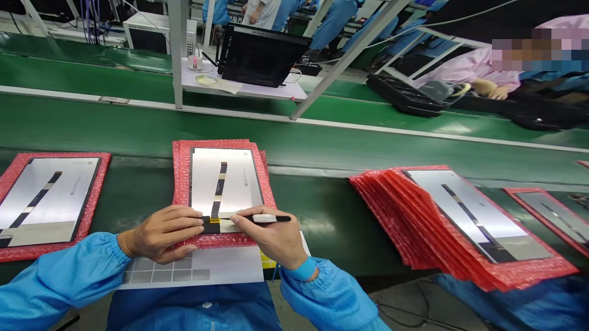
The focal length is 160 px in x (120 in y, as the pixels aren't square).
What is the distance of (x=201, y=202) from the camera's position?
26.7cm

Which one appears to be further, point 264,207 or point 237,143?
point 237,143

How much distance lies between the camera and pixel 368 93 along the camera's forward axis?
1.597 m

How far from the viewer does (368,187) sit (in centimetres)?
60.1

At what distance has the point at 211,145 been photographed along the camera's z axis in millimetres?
347

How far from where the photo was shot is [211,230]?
25.4cm

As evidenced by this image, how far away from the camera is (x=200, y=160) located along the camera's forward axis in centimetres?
31.0

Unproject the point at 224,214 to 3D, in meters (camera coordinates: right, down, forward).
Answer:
(-0.117, 0.121, 0.278)

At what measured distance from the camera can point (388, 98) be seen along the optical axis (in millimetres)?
1391

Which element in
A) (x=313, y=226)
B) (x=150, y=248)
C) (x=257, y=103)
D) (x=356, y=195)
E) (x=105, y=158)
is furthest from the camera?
(x=257, y=103)

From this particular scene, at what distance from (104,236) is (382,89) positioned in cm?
168.4

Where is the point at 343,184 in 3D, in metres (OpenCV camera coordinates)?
(0.133, 0.078, 0.628)

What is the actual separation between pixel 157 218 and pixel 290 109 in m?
0.830

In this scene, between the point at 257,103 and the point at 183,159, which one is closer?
the point at 183,159

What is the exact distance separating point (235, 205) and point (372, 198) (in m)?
0.415

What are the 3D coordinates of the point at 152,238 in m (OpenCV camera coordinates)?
(-0.181, 0.138, 0.165)

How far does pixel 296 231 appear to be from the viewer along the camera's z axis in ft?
0.858

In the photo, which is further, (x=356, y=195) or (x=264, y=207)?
(x=356, y=195)

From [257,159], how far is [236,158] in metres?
0.052

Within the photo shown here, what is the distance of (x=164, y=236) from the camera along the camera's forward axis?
0.174m

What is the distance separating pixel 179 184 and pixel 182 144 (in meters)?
0.131

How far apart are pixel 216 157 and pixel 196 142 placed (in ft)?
0.234

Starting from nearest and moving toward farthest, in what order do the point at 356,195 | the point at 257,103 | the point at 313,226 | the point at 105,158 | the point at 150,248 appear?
the point at 150,248
the point at 105,158
the point at 313,226
the point at 356,195
the point at 257,103
